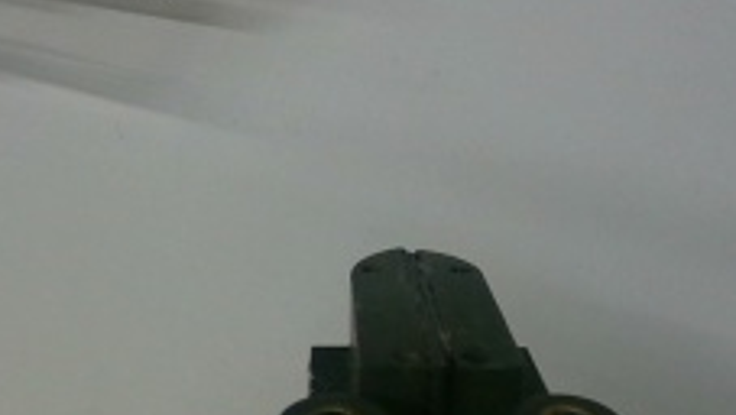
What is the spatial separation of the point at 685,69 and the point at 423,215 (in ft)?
0.27

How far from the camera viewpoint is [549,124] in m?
0.21

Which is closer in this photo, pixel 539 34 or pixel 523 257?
pixel 523 257

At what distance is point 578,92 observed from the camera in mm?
210

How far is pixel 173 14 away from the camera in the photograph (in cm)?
28.1

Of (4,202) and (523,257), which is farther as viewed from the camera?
(4,202)

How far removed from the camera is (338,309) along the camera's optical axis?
19.7cm

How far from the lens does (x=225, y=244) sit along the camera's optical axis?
219 millimetres

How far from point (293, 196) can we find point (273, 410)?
67 millimetres

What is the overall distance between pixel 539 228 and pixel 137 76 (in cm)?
16.4

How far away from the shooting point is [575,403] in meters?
0.07

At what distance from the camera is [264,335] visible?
0.20 metres

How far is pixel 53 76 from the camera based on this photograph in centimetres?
28.5

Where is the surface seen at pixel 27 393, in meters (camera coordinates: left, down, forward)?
(0.107, 0.058, 0.213)

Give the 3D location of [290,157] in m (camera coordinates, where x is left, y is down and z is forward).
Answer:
(0.025, -0.016, 0.229)

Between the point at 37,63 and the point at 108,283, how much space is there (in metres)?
0.12

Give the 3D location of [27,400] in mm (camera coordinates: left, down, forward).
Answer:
(106, 60, 212)

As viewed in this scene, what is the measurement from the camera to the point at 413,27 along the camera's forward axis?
24.0 centimetres

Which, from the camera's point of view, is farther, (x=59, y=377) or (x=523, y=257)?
(x=59, y=377)

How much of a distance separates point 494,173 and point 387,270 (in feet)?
0.34

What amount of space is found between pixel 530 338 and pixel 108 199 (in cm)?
15.1

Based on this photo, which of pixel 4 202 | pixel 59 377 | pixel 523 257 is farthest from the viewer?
pixel 4 202

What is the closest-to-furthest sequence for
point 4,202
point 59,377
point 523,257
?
point 523,257 → point 59,377 → point 4,202
